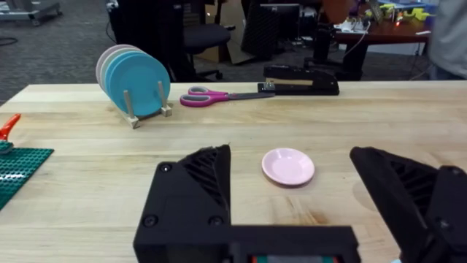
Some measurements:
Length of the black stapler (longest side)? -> about 6.3 inches
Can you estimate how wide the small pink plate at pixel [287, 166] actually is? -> about 3.1 inches
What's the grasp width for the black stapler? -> about 2.4 inches
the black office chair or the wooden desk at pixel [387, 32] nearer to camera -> the wooden desk
